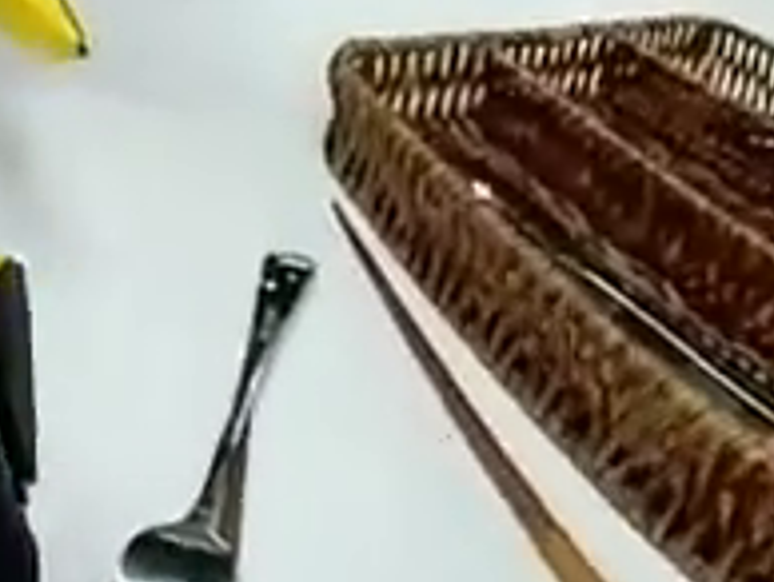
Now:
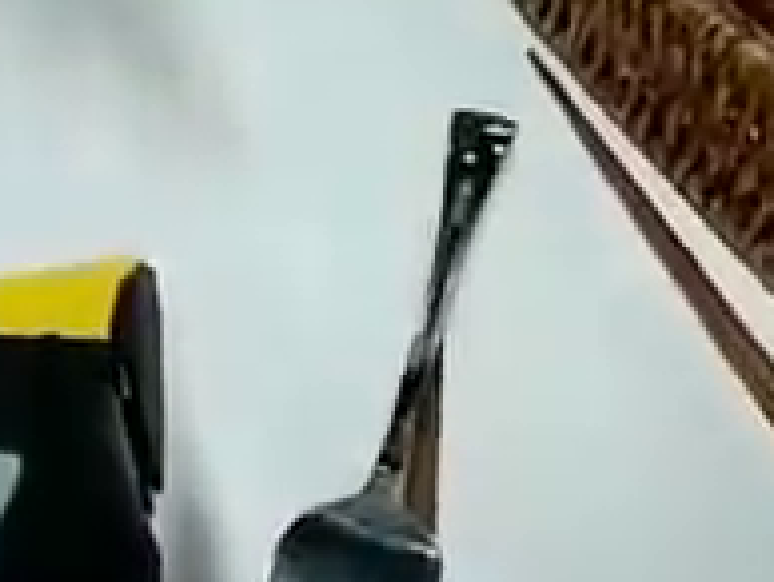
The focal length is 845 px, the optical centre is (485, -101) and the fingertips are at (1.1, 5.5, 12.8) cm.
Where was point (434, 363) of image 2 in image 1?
[240, 440]
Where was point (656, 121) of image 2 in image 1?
[425, 261]
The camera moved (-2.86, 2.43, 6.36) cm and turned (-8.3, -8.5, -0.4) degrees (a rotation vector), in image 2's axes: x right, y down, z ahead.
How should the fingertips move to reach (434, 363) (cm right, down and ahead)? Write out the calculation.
Same point in image 1: (240, 440)
Lens distortion: too large to triangulate
Depth: about 15.8 cm
Right of the camera: about -1.1 cm
Down from the camera: about 9.8 cm
Offset = (right, down, depth) - fingertips = (-1.1, 9.8, 15.8) - (1.1, 5.5, 12.8) = (-2.2, 4.3, 3.0) cm
Between the fingers? no
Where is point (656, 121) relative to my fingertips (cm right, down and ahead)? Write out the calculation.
Same point in image 1: (425, 261)
Lens distortion: too large to triangulate
Depth: about 23.3 cm
Right of the camera: about 4.9 cm
Down from the camera: about 6.4 cm
Offset = (right, down, depth) - fingertips = (4.9, 6.4, 23.3) - (1.1, 5.5, 12.8) = (3.8, 0.9, 10.5) cm
Between the fingers? no
